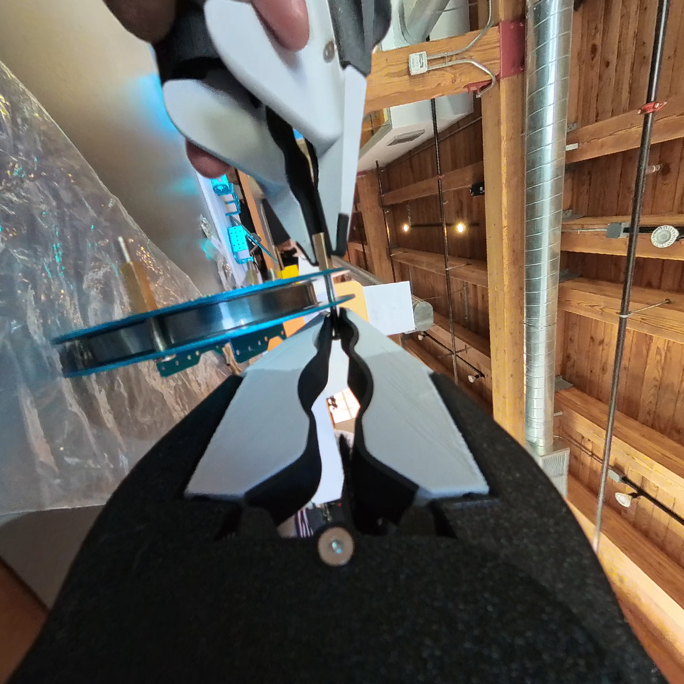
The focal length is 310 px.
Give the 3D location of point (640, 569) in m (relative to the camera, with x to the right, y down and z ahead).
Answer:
(2.698, 2.063, 2.837)

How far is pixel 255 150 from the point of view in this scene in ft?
0.43

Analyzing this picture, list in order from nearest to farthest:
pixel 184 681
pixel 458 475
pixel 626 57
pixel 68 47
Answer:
1. pixel 184 681
2. pixel 458 475
3. pixel 68 47
4. pixel 626 57

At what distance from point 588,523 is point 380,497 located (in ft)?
15.08

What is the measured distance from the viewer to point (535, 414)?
320.4 cm

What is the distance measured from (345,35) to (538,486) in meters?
0.15

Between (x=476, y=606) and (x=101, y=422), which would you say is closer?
(x=476, y=606)

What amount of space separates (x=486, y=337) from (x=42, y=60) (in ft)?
17.63

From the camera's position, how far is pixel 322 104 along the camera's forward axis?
117mm

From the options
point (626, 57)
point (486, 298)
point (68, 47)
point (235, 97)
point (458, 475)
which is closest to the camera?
point (458, 475)

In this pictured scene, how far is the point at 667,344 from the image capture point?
8.036 feet

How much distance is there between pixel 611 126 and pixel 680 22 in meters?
0.56

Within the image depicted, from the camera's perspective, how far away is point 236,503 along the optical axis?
62mm

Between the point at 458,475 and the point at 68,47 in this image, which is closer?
the point at 458,475

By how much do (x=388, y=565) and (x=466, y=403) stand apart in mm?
48

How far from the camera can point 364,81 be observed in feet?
0.40

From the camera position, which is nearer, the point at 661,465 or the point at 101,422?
the point at 101,422

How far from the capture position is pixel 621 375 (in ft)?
9.46

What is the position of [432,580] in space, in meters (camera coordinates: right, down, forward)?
(0.014, 0.036, 0.047)

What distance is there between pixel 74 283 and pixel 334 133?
130 mm

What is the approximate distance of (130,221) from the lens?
0.21 metres

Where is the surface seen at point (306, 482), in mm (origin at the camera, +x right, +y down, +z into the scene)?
(-8, 33, 72)

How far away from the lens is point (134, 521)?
0.06 meters
